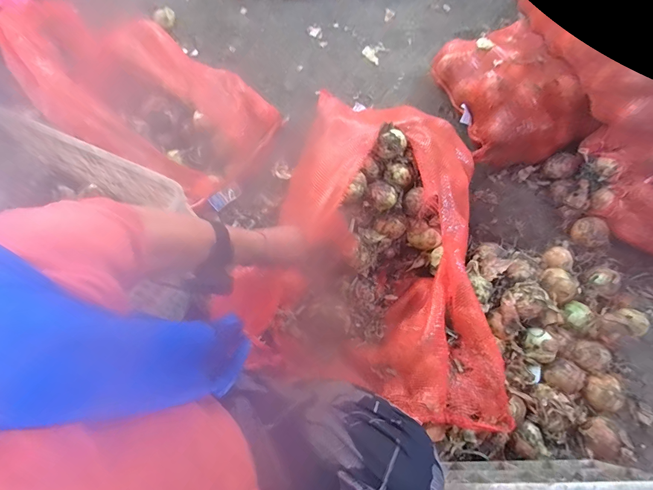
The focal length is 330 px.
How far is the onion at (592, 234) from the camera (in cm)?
84.5
